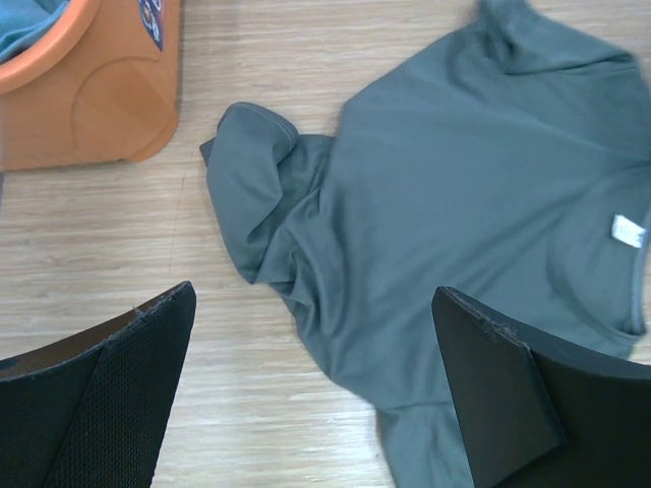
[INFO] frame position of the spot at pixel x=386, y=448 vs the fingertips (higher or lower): Lower
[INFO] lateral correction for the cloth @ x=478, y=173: Right
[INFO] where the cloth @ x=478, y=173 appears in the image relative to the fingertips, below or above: Above
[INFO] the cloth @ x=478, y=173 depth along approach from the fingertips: 22.2 cm
